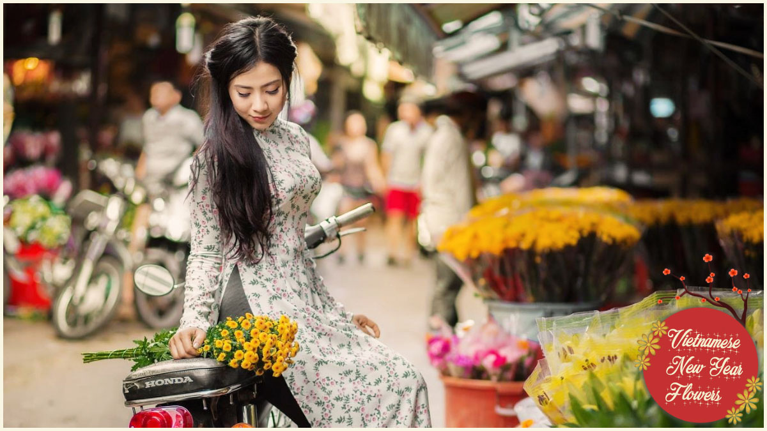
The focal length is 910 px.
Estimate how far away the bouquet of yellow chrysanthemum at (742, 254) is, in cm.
423.4
